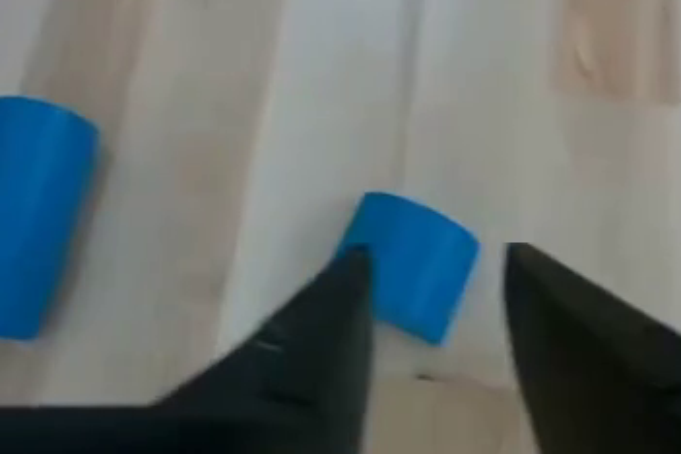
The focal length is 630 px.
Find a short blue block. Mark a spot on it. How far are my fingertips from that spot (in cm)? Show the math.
Where the fingertips would meet: pixel (453, 277), depth ≈ 10.9 cm
Short blue block: pixel (412, 268), depth ≈ 16.7 cm
Ahead = object depth - fingertip depth = 16.7 - 10.9 = 5.8 cm
Right of the fingertips ≈ -0.5 cm
Down from the fingertips ≈ 0.8 cm
Total distance = sqrt(ahead^2 + right^2 + down^2) = sqrt(5.8^2 + (-0.5)^2 + 0.8^2) = 5.9 cm
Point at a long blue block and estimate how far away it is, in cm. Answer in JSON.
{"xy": [4, 218], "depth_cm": 15.9}
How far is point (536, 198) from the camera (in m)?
0.192
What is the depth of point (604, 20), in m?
0.213
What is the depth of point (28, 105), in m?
0.168
